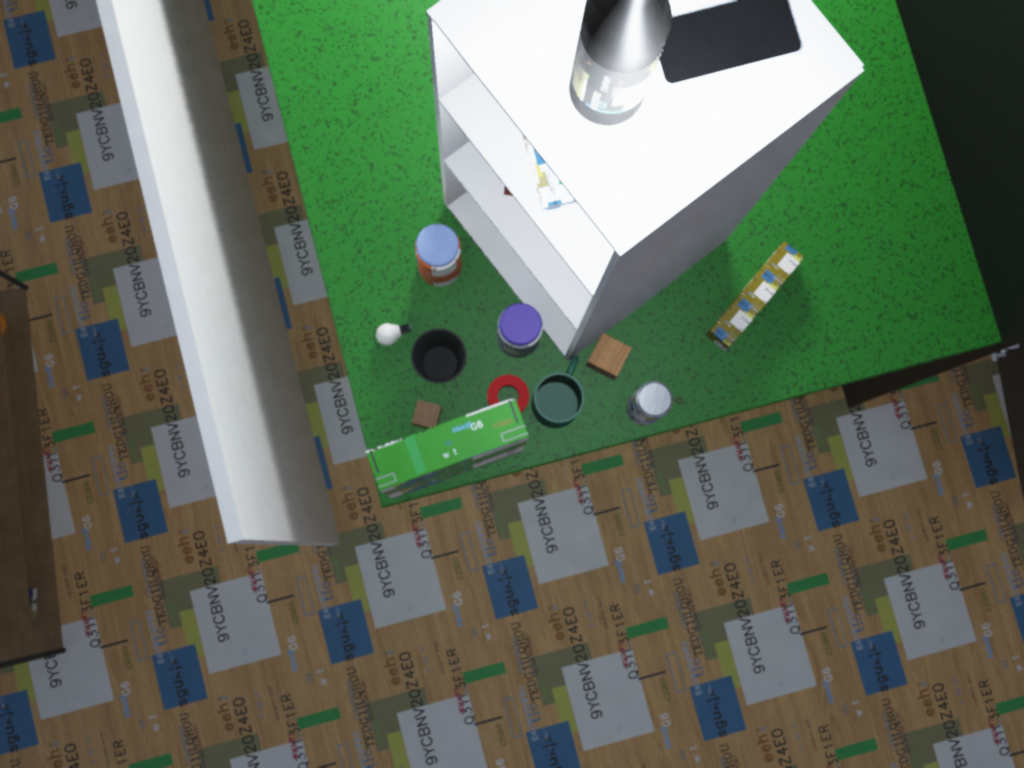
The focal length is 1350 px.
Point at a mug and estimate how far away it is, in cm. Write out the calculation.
Pixel: (558, 398)
Edge pixels: (548, 375), (576, 415)
Apparent size = √((576 − 548)² + (415 − 375)²) = 49 px
True size ≈ 7.5 cm
Depth = focal length × true size ÷ apparent size = 1350 × 7.5 ÷ 49 = 206.6 cm
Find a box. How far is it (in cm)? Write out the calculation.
Pixel: (754, 296)
Edge pixels: (715, 343), (794, 249)
Apparent size = √((794 − 715)² + (343 − 249)²) = 123 px
True size ≈ 18.9 cm
Depth = focal length × true size ÷ apparent size = 1350 × 18.9 ÷ 123 = 207.4 cm
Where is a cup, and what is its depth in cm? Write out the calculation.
Pixel: (438, 355)
Edge pixels: (411, 356), (466, 356)
Apparent size = 466 − 411 = 55 px
True size ≈ 8.2 cm
Depth = focal length × true size ÷ apparent size = 1350 × 8.2 ÷ 55 = 201.3 cm
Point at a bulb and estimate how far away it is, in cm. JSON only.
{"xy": [391, 333], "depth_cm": 202.7}
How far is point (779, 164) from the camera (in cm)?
160.5
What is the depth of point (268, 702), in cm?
284.2
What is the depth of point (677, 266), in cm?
189.6
